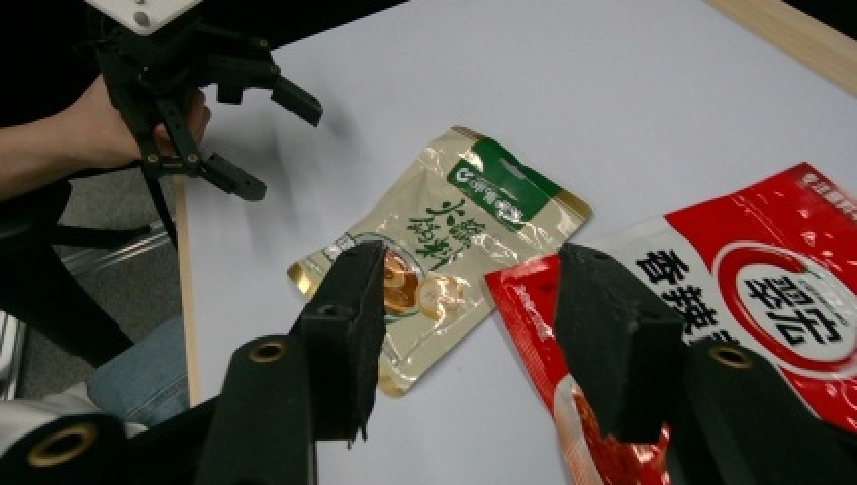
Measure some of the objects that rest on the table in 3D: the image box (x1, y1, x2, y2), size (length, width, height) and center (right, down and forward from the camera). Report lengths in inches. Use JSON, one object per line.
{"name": "gold green food pouch", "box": [289, 127, 590, 396], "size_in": [6.9, 4.9, 0.6], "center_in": [0.2, 0.0, 11.9]}

